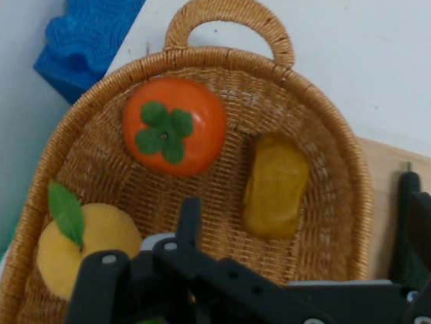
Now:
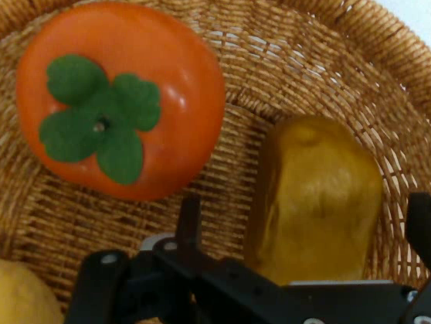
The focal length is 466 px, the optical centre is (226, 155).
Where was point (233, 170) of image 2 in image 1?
[234, 166]
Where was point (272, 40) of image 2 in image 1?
[254, 94]
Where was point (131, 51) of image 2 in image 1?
[179, 99]
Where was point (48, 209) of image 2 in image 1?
[131, 188]
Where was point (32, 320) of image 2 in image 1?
[129, 232]
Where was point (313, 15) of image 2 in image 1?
[270, 80]
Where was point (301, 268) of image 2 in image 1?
[264, 207]
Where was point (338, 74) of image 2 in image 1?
[290, 111]
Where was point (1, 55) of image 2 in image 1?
[112, 104]
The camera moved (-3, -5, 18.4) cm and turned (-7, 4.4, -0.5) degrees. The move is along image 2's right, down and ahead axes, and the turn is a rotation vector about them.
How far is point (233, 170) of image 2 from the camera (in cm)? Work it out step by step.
Match in image 1: (234, 166)
Lens distortion: small
Corrected for the turn = (234, 166) rotated by (7, -4.4, 0.5) degrees = (198, 109)
Parallax in y = 109 - 170 = -61 px
Pixels from centre = 109 - 155 = -46 px
Depth = (focal length · move down - pixels from centre · move ahead) / parallax = (466 · (-5) - (-46) · 18.4) / (-61) = (-2330 - (-846.4)) / (-61) = -1483.6 / (-61) = 24.3 cm
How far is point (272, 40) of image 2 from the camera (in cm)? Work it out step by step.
Match in image 1: (254, 94)
Lens distortion: small
Corrected for the turn = (254, 94) rotated by (7, -4.4, 0.5) degrees = (219, 35)
Parallax in x = 219 - 272 = -53 px
Pixels from centre = 219 - 226 = -7 px
Depth = (focal length · move right - pixels from centre · move ahead) / parallax = (466 · (-3) - (-7) · 18.4) / (-53) = (-1398 - (-128.8)) / (-53) = -1269.2 / (-53) = 23.9 cm
